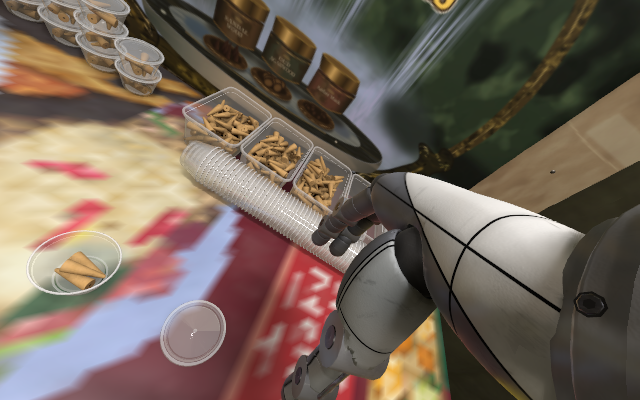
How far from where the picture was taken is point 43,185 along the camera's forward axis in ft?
0.94

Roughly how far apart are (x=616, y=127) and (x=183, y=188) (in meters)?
0.69

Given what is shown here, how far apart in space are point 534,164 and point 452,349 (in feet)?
1.98

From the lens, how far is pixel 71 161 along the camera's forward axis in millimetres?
319

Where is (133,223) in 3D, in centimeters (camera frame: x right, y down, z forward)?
(-23.6, 3.0, 31.4)

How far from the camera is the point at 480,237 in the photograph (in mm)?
62

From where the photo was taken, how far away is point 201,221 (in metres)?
0.36

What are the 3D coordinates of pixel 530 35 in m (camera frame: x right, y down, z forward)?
(0.306, -0.239, 0.361)

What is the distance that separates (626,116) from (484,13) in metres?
0.28

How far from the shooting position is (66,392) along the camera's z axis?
0.21 meters

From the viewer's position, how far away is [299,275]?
0.40 m

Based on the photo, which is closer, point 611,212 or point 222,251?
point 222,251

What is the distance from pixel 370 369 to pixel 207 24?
57.6 cm

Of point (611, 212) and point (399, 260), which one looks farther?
point (611, 212)

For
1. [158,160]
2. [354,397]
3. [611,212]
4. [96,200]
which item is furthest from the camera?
[611,212]

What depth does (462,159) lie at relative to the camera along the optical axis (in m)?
0.49

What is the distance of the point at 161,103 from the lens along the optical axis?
0.46 m

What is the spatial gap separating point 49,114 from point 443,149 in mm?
632

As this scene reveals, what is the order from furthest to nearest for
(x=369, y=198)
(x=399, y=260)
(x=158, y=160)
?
(x=158, y=160)
(x=369, y=198)
(x=399, y=260)

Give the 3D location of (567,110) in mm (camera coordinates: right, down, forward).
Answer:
(402, -145, 404)

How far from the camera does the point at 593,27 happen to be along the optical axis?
340 millimetres

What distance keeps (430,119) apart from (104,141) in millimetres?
531

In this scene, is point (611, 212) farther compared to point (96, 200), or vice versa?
point (611, 212)
